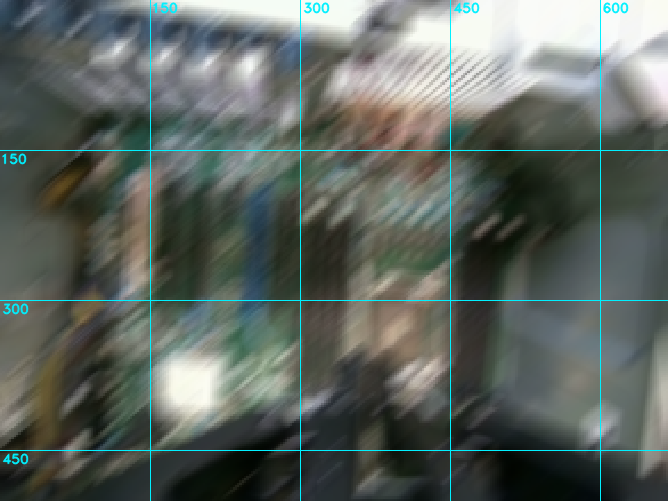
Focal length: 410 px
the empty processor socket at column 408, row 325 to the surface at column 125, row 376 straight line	218 mm.
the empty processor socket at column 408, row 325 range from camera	328 mm.
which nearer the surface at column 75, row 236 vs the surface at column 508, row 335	The surface at column 75, row 236.
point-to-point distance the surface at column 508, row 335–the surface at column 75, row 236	333 mm.
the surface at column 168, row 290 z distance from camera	294 mm.
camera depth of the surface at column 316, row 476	76 mm.
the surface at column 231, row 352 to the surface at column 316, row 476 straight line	248 mm.
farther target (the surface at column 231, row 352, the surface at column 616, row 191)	The surface at column 231, row 352.
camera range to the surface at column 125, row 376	301 mm.
